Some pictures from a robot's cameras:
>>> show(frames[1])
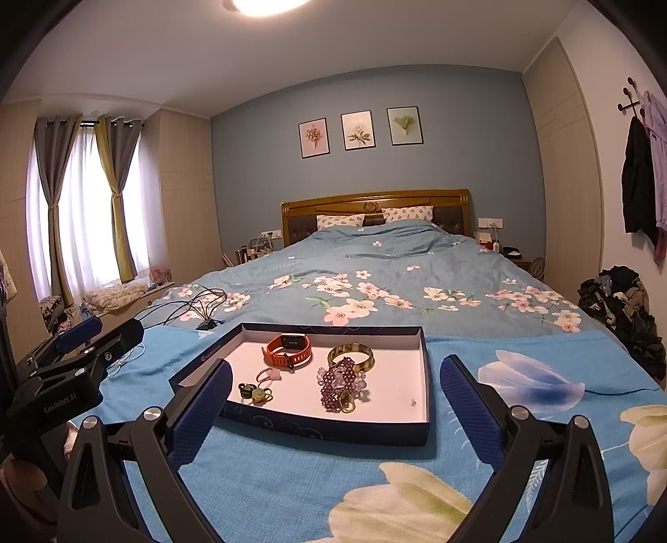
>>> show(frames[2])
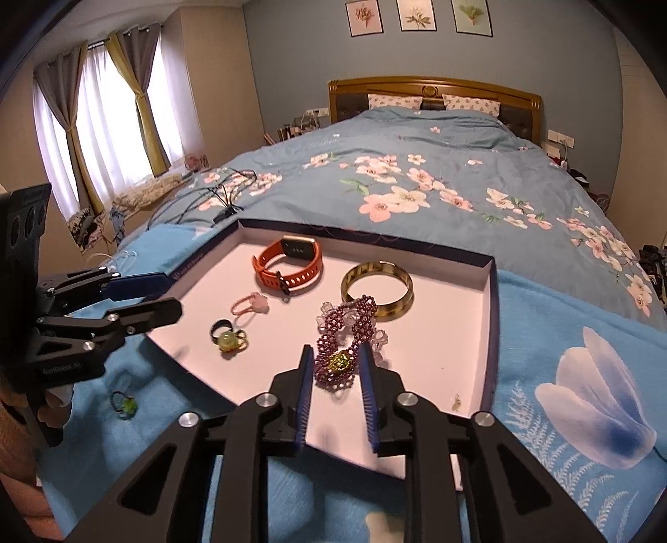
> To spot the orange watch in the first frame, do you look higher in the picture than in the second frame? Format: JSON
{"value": "no"}
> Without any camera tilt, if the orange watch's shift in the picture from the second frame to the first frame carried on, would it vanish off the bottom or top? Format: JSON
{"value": "bottom"}
